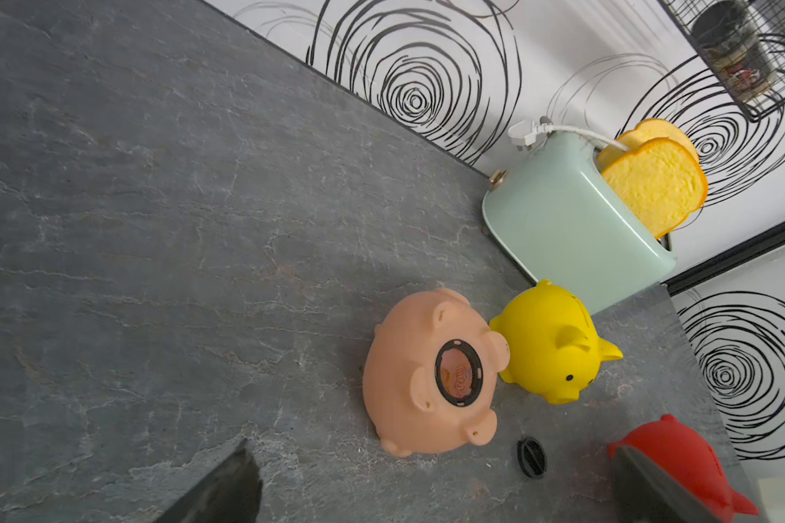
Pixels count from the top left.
Left of the end effector or right of it, where's the yellow piggy bank at x=546, y=327?
A: right
B: left
A
To get my fingers lined up with the pale pink piggy bank at x=438, y=355, which way and how far do I move sideways? In mm, please.
right: 4 mm
Question for the scene: gripper goes 100 mm ahead in its facing direction — is the pale pink piggy bank at x=438, y=355 still beyond it?
A: No
B: Yes
B
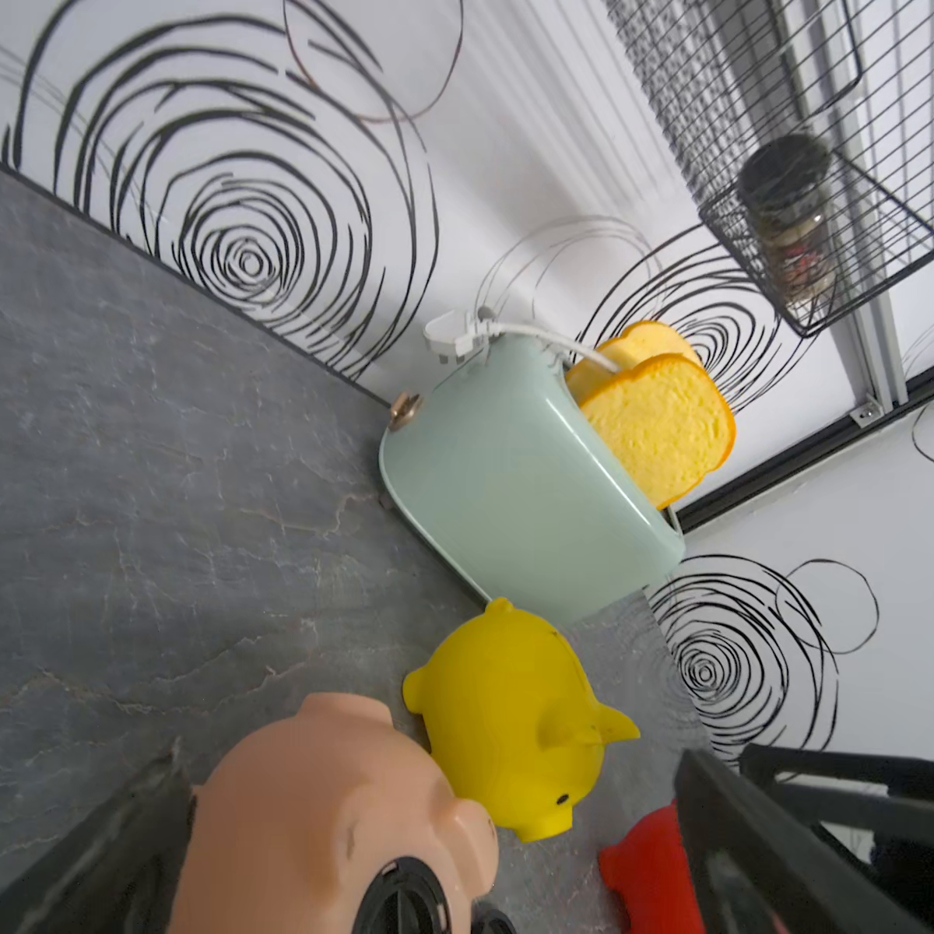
Left of the end effector or right of it, where's the yellow piggy bank?
A: left
B: right
B
To get my fingers lined up with the dark-lidded jar, which way and how far do I move sideways?
A: left: 186 mm
B: right: 186 mm
B
Question for the scene: gripper goes 240 mm ahead in its facing direction — is the yellow piggy bank still beyond it?
A: Yes
B: No
B
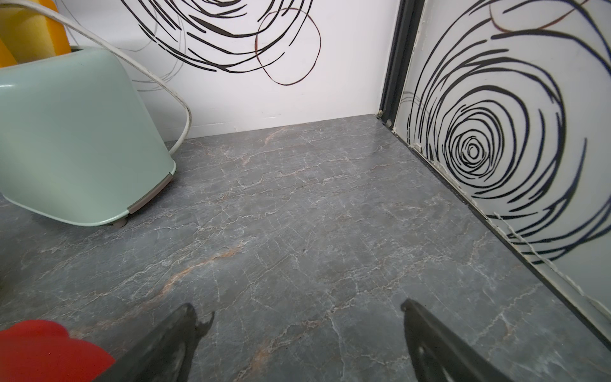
Left of the end effector or right of it, where's the mint-green smooth-sided toaster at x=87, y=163?
A: left
B: right
A
Question for the scene: gripper goes 300 mm ahead in its facing direction — is the mint-green smooth-sided toaster still beyond it?
A: No
B: Yes
A
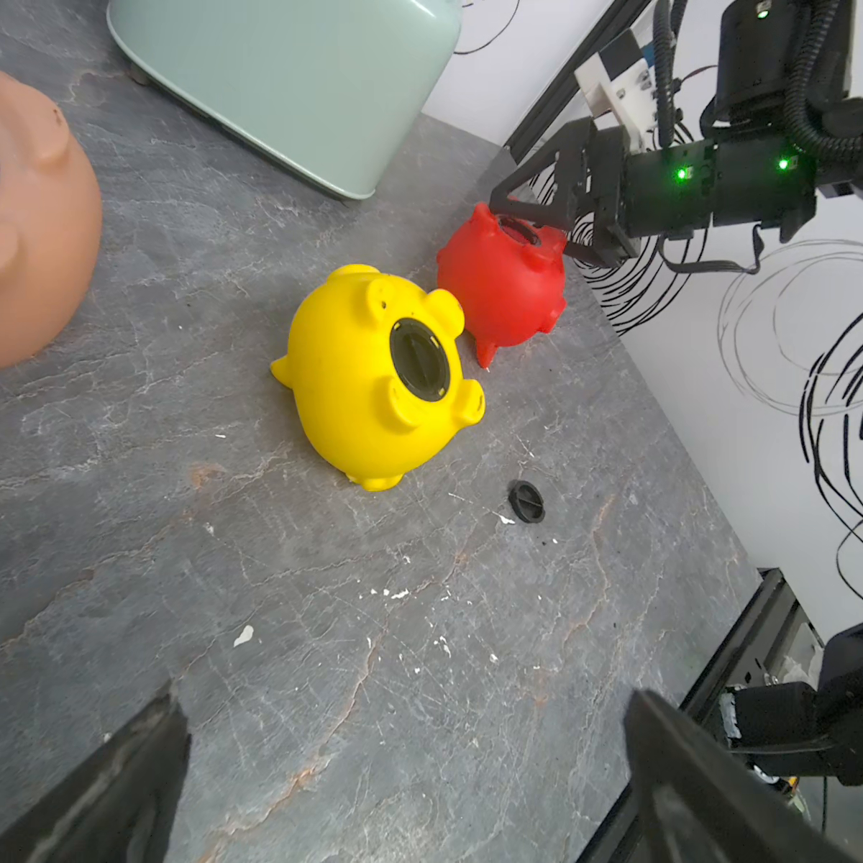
Left of the end effector or right of it, where's the red piggy bank?
A: right
B: left
A
Question for the scene: gripper goes 600 mm ahead in its facing direction — is the mint-green toaster still beyond it?
A: Yes
B: No
B
